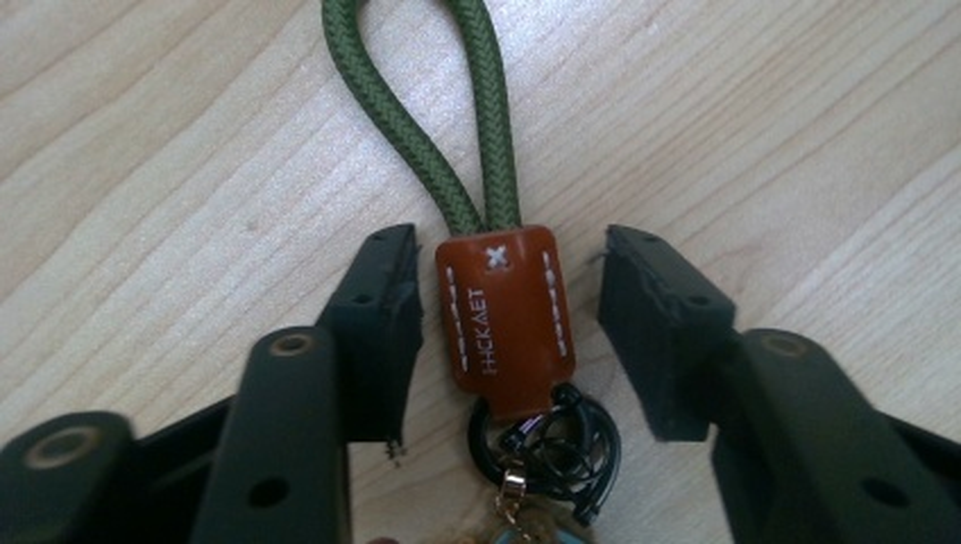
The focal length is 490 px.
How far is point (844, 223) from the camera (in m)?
0.112
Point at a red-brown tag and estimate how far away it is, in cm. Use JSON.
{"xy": [499, 266], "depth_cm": 9.9}
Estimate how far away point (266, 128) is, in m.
0.107
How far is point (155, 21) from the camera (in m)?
0.105
